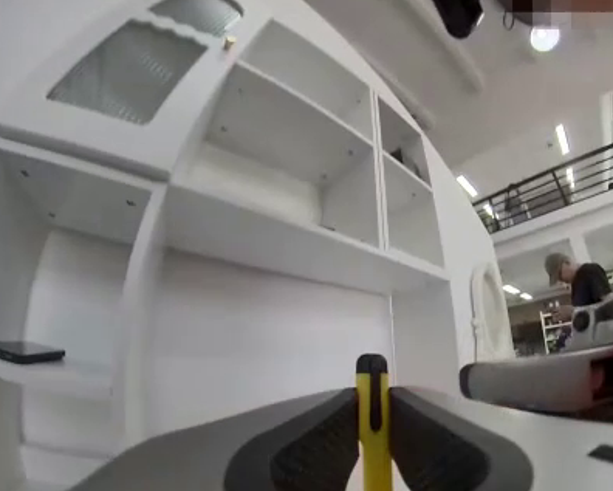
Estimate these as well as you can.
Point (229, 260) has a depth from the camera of 53.0 centimeters.
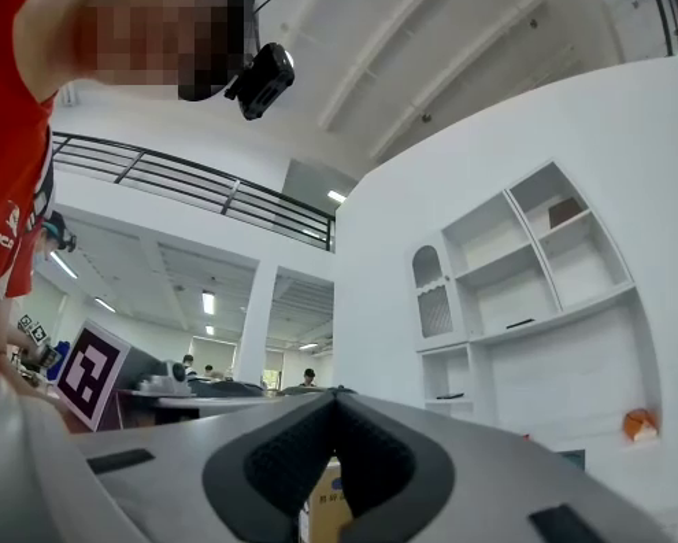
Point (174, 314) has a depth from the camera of 416.6 centimeters.
